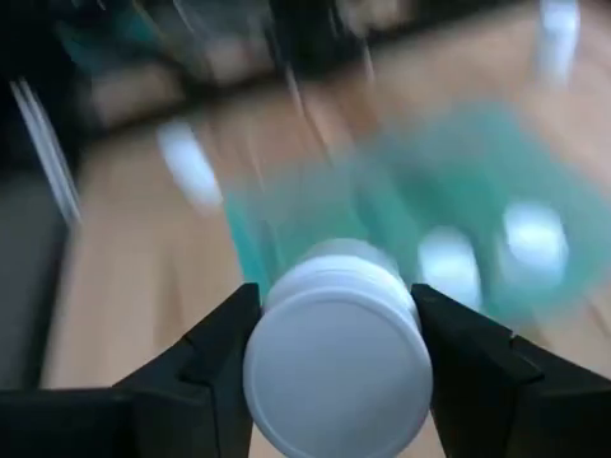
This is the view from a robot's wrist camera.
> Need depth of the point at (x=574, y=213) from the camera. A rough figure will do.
35 centimetres
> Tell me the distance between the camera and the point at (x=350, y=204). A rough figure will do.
41 centimetres
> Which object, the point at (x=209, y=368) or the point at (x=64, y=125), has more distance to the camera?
the point at (x=64, y=125)
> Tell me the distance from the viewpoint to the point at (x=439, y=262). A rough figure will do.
27 centimetres
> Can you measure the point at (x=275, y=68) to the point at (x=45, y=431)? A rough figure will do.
60 centimetres
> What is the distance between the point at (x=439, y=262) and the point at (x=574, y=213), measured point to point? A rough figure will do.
17 centimetres
